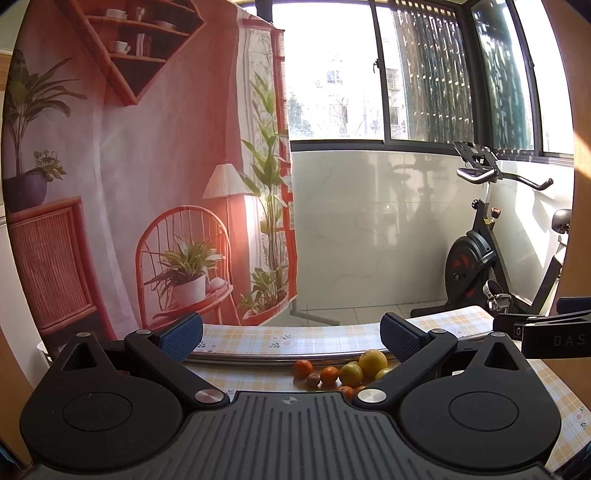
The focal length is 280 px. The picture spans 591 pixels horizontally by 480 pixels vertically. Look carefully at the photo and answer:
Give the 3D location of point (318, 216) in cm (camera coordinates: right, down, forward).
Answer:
(15.8, -18.7, 154.8)

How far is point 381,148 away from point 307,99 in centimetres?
52.4

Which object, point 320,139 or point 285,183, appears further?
point 320,139

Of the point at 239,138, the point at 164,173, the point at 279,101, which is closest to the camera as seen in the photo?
the point at 164,173

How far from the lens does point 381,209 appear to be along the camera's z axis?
1541mm

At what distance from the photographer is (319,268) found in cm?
161.9

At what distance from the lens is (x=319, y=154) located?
1.463 m

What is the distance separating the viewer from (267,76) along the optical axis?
3.588ft

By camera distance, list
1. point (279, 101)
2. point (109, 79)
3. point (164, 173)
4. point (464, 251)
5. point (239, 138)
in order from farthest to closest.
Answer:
1. point (464, 251)
2. point (279, 101)
3. point (239, 138)
4. point (164, 173)
5. point (109, 79)

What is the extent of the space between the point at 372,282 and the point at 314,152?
846 millimetres

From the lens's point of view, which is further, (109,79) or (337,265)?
(337,265)

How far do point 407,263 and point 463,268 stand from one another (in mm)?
390

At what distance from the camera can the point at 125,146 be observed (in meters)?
0.614

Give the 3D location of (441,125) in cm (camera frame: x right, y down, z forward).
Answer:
(103.1, -84.7, 154.1)

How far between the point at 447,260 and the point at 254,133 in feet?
4.288

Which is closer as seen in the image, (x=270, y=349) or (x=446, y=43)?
(x=270, y=349)

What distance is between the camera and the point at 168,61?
65.6 centimetres

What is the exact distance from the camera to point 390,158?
146.3 cm

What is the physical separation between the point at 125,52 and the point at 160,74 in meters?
0.144

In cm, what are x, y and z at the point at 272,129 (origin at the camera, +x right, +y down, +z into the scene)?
(-8.0, -54.7, 117.5)

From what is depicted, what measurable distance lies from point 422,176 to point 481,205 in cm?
44.5

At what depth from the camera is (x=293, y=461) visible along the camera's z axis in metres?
0.041

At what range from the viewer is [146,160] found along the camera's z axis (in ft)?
2.237
